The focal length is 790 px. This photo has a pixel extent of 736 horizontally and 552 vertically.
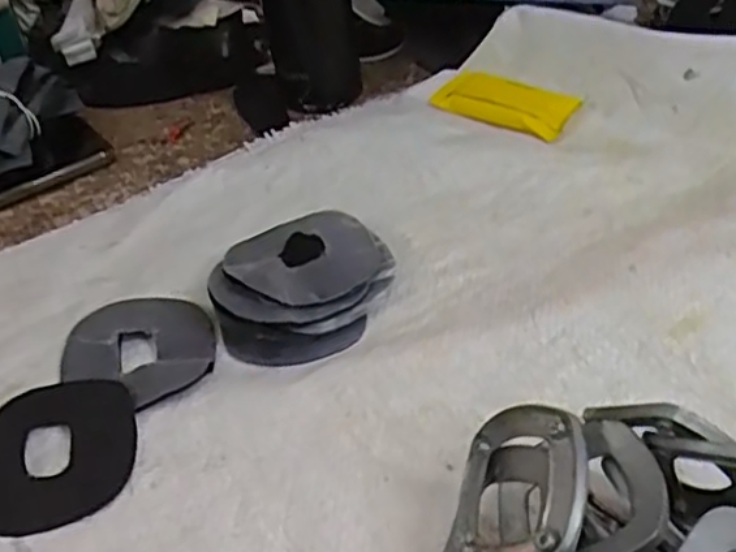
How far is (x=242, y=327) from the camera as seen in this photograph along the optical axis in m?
0.405

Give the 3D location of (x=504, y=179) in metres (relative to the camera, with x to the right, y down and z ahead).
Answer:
(0.087, -0.062, 0.503)

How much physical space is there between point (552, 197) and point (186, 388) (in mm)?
247

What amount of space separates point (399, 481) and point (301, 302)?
108mm

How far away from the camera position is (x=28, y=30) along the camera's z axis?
0.691m

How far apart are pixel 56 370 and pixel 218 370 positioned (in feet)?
0.270

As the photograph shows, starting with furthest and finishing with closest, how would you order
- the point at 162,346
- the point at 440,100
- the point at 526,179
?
the point at 440,100 > the point at 526,179 > the point at 162,346

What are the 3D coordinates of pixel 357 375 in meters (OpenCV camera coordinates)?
(-0.005, 0.048, 0.384)

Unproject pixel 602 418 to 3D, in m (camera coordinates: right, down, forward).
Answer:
(0.085, 0.052, 0.288)

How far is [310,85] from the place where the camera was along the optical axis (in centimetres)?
60.1

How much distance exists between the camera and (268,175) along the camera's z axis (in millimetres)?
529

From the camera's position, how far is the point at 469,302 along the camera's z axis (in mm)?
418

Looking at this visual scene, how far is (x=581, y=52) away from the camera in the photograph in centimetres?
59.0

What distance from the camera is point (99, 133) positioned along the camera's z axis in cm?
59.1

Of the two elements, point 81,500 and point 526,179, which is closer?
point 81,500

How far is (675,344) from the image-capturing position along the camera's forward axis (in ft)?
1.224

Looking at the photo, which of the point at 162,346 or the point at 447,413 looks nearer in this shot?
the point at 447,413

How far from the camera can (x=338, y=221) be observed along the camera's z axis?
0.455m

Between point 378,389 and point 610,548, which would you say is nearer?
point 610,548

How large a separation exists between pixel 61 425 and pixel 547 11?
1.530ft

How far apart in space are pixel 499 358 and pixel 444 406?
3.5cm

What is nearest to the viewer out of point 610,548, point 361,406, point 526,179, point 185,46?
point 610,548

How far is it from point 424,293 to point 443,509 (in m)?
0.135
